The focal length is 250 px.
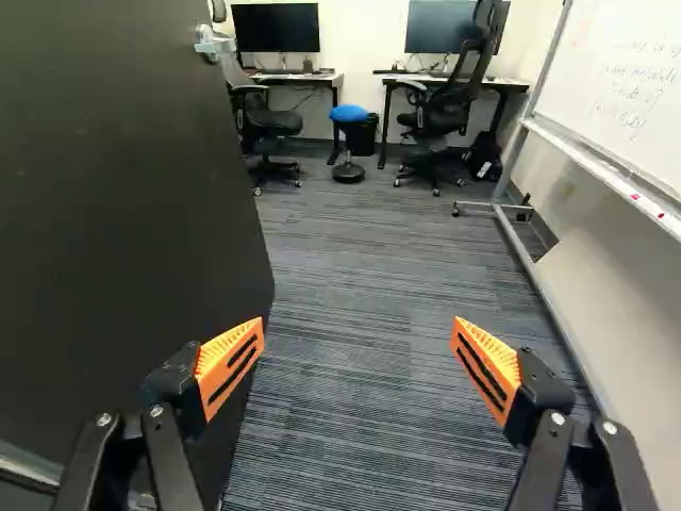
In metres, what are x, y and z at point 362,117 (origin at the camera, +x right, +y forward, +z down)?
(0.102, 2.049, -1.207)

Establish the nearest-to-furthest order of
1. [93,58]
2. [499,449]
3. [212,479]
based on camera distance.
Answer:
[93,58], [212,479], [499,449]

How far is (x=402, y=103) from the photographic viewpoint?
2.760 meters

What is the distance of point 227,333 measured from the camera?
0.152 meters

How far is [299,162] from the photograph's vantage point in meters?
2.768

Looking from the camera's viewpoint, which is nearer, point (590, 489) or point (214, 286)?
point (590, 489)

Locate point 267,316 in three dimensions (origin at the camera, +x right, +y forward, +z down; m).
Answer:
(-0.390, 1.202, 0.237)

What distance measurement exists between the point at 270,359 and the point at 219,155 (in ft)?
2.619

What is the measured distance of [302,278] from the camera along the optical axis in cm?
144.4

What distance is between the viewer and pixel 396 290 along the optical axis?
138.1cm

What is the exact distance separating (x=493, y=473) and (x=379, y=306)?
29.49 inches

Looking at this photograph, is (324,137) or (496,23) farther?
(324,137)

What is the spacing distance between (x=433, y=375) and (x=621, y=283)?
2.611 feet

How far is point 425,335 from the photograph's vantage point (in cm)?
116.9

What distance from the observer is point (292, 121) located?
2004mm

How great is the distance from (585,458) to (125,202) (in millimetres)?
557

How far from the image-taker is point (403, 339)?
1156 millimetres

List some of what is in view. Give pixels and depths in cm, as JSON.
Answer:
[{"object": "stand", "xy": [621, 91], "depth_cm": 86.4}, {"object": "blue stool", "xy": [349, 114], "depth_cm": 202.1}, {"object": "dark door", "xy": [118, 212], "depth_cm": 37.4}]
